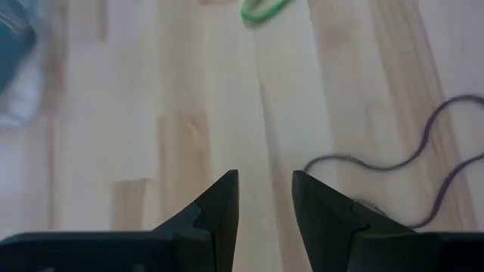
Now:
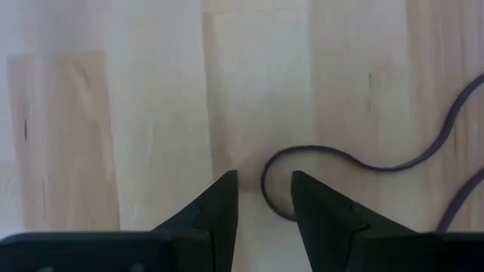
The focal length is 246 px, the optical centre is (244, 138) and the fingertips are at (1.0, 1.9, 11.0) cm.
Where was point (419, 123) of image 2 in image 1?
[404, 137]
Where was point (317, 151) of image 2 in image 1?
[338, 159]
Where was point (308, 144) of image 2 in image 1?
[331, 154]
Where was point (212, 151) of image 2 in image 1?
[269, 164]
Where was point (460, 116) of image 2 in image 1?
[434, 131]
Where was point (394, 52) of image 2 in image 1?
[379, 93]
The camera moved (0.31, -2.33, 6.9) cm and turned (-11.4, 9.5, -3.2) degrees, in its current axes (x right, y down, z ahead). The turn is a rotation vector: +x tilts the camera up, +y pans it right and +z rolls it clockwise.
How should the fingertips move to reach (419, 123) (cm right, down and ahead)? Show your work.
Match in image 1: (404, 137)
Lens distortion: small
Corrected for the turn = (404, 137) rotated by (11.4, -9.5, 3.2) degrees = (354, 97)
Parallax in x = 354 − 419 = -65 px
Pixels from centre = 354 − 244 = 110 px
Depth = (focal length × move right − pixels from centre × move ahead) / parallax = (246 × 0.31 − 110 × 6.9) / (-65) = (76.26 − 759) / (-65) = -682.74 / (-65) = 10.5 cm
Right of the camera = (x − centre x) × depth / focal length = (419 − 244) × 10.5 / 246 = 7.5 cm
Down from the camera = (y − centre y) × depth / focal length = (123 − 138) × 10.5 / 246 = -0.6 cm
From the fingertips = (right, down, depth) − fingertips = (7.5, -0.6, 10.5) − (1.0, 1.9, 11.0) = (6.5, -2.5, -0.5) cm
If I closed now, would that point be between the fingertips? no
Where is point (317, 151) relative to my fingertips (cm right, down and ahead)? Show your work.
Match in image 1: (338, 159)
Lens distortion: small
Corrected for the turn = (338, 159) rotated by (11.4, -9.5, 3.2) degrees = (294, 114)
Parallax in y = 114 − 151 = -37 px
Pixels from centre = 114 − 138 = -24 px
Depth = (focal length × move down − pixels from centre × move ahead) / parallax = (246 × (-2.33) − (-24) × 6.9) / (-37) = (-573.18 − (-165.6)) / (-37) = -407.58 / (-37) = 11.0 cm
Right of the camera = (x − centre x) × depth / focal length = (317 − 244) × 11.0 / 246 = 3.3 cm
Down from the camera = (y − centre y) × depth / focal length = (151 − 138) × 11.0 / 246 = 0.6 cm
From the fingertips = (right, down, depth) − fingertips = (3.3, 0.6, 11.0) − (1.0, 1.9, 11.0) = (2.3, -1.3, 0.0) cm
If I closed now, would that point be between the fingertips? maybe
